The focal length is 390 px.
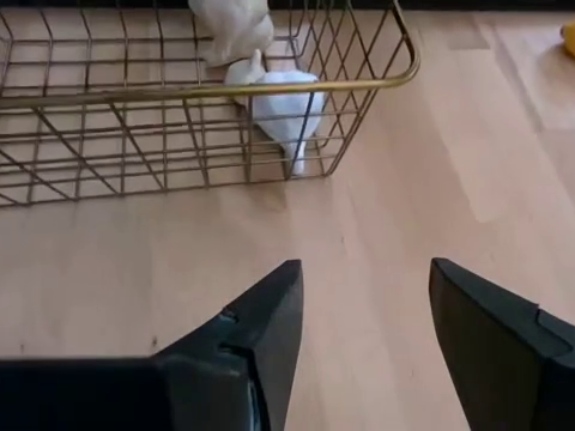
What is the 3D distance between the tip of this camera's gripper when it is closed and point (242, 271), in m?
0.158

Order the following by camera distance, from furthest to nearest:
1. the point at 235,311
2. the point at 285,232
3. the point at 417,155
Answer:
the point at 417,155, the point at 285,232, the point at 235,311

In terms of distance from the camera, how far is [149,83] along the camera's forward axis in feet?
1.060

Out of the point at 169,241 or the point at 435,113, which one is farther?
the point at 435,113

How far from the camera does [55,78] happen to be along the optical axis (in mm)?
321

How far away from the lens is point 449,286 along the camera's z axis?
8.7cm

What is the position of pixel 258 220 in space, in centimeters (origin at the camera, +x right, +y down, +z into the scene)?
(-2.0, 0.4, 27.4)

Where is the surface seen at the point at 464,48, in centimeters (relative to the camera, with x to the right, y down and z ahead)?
(17.7, -16.8, 37.4)

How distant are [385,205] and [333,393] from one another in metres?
0.135

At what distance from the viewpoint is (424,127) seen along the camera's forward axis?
323 mm

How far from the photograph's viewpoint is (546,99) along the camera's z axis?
1.151 feet

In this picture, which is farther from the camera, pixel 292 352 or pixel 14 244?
pixel 14 244

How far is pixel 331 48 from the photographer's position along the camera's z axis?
1.161 ft

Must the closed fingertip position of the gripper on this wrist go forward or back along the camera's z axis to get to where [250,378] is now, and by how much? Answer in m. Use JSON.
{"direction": "back", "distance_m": 0.047}

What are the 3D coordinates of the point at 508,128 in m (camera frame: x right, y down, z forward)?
(0.198, -0.078, 0.330)

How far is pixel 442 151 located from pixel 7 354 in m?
0.321

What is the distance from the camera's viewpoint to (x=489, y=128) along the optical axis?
12.94 inches

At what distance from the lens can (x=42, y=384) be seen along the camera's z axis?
0.123 ft

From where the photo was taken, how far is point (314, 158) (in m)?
0.296

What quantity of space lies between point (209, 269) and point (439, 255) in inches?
6.26

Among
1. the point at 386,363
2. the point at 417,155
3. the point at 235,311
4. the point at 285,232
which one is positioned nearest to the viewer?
the point at 235,311

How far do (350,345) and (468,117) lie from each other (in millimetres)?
227

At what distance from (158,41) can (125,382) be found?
1.198ft

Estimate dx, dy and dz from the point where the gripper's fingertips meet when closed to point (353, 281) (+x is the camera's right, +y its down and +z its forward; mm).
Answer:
(23, 26, 150)

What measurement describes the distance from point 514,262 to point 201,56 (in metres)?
0.303

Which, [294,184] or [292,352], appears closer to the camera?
[292,352]

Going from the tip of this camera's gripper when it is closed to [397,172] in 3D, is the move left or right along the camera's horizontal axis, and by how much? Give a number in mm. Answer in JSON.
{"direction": "right", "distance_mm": 65}
